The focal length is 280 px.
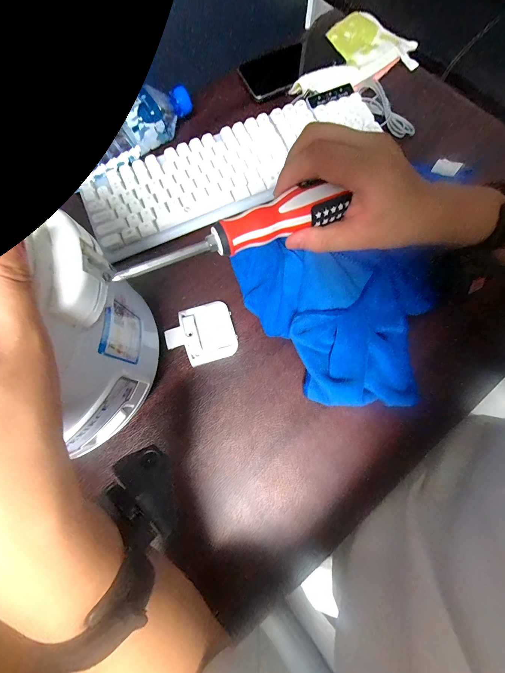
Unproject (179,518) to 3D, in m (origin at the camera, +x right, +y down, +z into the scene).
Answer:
(-0.075, 0.187, 0.287)

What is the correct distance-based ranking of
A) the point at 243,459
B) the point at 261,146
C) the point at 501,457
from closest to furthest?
the point at 501,457, the point at 243,459, the point at 261,146

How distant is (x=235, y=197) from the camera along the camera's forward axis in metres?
0.376

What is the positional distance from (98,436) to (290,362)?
21.3 cm

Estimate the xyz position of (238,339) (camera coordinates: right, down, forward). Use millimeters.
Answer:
(-17, 4, 339)

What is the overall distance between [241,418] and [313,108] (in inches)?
17.60

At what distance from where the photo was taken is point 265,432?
315mm

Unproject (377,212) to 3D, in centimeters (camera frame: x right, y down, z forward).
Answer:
(8.5, -8.4, 19.0)

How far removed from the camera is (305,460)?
12.14 inches

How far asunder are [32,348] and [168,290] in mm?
242

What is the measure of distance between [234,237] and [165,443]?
0.241 m

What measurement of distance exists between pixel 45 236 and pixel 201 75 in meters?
0.432

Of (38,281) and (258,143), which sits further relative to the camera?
(258,143)

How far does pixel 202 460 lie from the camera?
30.9cm

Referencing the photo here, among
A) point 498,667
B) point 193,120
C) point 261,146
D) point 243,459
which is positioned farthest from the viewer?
point 193,120

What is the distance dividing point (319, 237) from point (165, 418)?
0.253 m

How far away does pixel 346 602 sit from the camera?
237mm

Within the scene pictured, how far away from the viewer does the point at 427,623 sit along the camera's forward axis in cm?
17.7

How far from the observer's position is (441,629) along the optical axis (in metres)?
0.168

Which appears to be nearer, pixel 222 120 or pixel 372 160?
pixel 372 160

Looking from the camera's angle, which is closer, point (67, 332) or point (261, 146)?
point (67, 332)

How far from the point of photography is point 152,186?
0.378 meters

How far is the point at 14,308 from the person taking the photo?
0.387 feet
